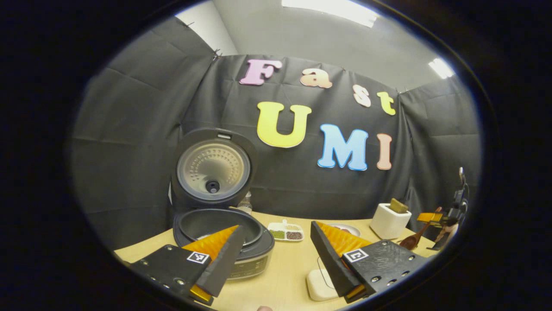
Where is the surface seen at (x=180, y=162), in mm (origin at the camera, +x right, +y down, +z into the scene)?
(-250, 11, 296)

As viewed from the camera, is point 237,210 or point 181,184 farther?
point 237,210

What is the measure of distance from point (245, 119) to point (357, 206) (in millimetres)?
1090

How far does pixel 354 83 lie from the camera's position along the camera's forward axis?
852 mm

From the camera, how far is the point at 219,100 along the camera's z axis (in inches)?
35.17

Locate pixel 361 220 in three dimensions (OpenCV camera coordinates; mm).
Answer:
(595, 491, 736)

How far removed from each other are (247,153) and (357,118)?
0.90 meters

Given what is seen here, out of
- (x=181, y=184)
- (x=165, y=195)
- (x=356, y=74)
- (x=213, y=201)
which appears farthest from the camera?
(x=356, y=74)

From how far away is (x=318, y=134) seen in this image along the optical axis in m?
0.88

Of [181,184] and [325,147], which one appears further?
[325,147]

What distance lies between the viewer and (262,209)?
0.85m

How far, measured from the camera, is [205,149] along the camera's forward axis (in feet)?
1.09

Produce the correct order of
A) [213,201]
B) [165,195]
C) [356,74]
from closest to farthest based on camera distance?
[213,201] → [165,195] → [356,74]

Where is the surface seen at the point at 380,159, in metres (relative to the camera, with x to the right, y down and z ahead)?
(0.821, 0.006, 0.861)

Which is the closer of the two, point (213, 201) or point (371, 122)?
point (213, 201)

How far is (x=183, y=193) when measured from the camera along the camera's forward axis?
323 millimetres

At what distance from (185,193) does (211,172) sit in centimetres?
11.3

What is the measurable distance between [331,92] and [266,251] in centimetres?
111.3

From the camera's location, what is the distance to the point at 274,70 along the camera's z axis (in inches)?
36.37

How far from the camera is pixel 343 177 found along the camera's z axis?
0.86 m

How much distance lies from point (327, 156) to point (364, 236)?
621 mm

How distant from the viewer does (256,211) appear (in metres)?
0.84

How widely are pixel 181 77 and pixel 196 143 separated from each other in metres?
0.93
